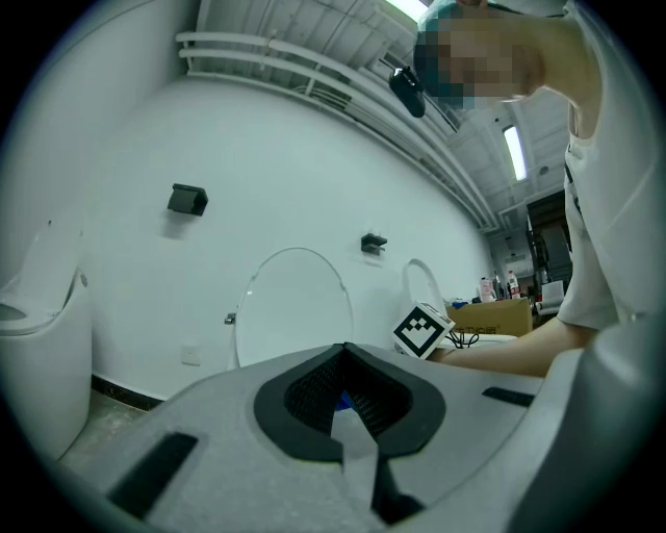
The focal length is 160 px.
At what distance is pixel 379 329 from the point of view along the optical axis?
978 mm

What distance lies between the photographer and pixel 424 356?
6.90 inches

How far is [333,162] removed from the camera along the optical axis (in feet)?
3.64

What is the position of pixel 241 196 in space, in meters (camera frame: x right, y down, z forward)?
(-0.525, -0.381, 0.738)

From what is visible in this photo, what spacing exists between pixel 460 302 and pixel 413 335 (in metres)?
1.46

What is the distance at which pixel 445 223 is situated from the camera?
1.92 m

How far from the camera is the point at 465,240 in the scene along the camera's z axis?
2253mm

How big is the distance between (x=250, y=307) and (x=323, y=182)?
94.5cm

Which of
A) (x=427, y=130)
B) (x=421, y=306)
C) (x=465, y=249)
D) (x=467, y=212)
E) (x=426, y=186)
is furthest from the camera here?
(x=467, y=212)

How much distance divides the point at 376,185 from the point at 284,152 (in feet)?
2.64

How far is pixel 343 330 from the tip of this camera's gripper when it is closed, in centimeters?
42.0

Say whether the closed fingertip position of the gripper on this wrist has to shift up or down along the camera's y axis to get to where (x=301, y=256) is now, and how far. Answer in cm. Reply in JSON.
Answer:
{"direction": "up", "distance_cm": 8.6}

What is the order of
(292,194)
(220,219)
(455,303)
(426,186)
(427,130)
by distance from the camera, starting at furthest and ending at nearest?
(426,186)
(427,130)
(455,303)
(292,194)
(220,219)

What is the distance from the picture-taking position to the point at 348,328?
50.6 cm

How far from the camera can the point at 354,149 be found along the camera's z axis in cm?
128.6

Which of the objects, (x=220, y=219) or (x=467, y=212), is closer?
(x=220, y=219)

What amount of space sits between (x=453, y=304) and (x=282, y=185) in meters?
1.59

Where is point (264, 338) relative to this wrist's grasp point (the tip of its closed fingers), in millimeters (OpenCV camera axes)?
(-208, 145, 274)

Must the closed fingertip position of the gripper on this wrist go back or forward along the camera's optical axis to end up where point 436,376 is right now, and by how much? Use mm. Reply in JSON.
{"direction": "back", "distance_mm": 52}

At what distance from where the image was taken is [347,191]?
1.11 m

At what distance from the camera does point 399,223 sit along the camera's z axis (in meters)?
1.33

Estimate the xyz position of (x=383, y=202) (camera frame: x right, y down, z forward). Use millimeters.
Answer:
(392, -555, 1289)

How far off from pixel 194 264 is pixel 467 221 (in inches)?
157.45

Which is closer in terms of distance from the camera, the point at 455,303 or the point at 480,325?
the point at 480,325

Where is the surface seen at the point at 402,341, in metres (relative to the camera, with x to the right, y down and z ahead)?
(0.090, 0.108, 0.201)

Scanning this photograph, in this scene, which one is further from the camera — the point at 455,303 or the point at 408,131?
the point at 408,131

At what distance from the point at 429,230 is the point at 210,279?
193.8cm
